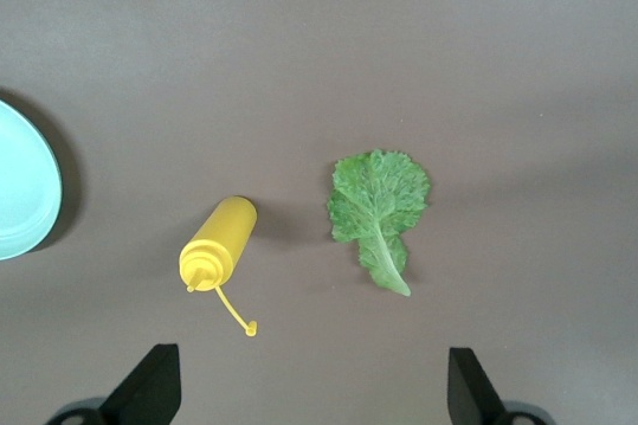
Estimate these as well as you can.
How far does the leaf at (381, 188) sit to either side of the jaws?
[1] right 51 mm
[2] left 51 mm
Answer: 1
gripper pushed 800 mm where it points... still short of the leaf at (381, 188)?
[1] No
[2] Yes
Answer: 1
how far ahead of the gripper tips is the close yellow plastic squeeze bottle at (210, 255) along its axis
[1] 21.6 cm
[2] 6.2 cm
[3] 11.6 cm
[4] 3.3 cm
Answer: 1
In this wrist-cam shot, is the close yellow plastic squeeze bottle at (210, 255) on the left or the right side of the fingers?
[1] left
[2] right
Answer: 1
